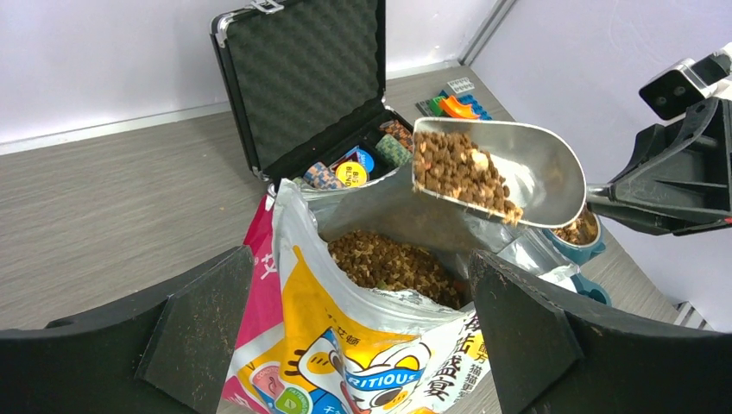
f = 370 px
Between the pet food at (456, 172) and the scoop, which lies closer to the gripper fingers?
The pet food.
